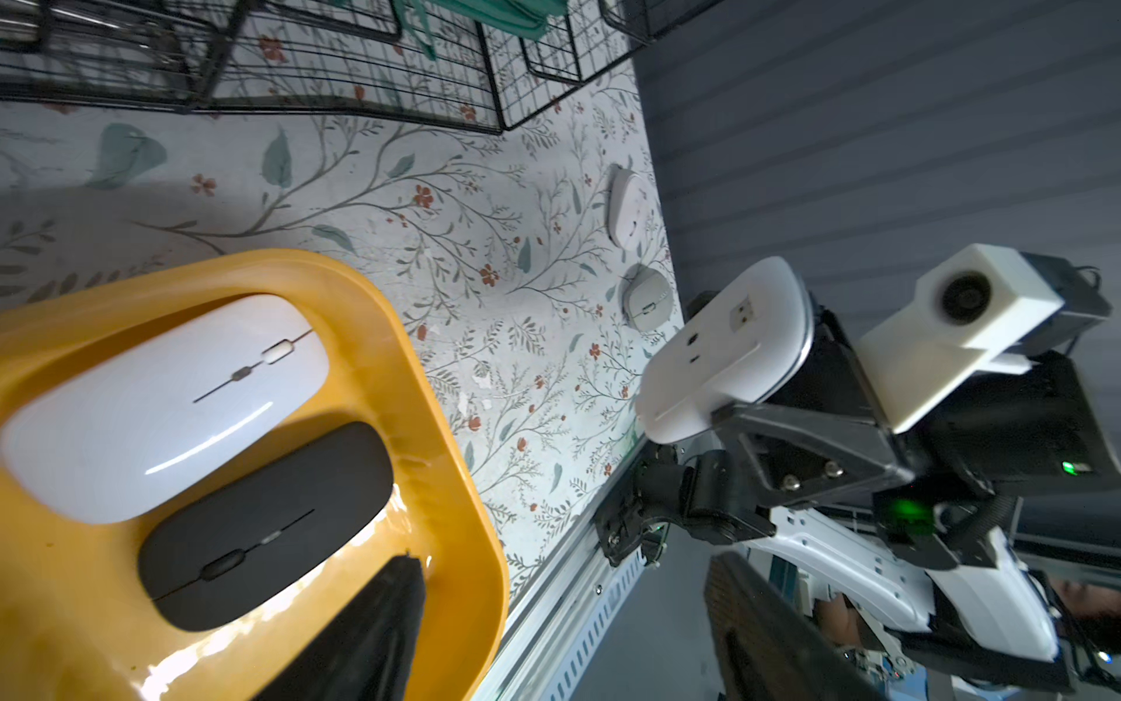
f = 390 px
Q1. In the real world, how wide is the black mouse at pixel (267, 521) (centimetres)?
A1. about 5.4 cm

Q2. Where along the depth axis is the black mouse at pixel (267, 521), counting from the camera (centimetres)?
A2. about 18.3 cm

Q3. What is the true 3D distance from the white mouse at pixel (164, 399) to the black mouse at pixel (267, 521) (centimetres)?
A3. about 6.6 cm

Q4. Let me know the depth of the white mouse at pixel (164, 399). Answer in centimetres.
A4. about 16.0 cm

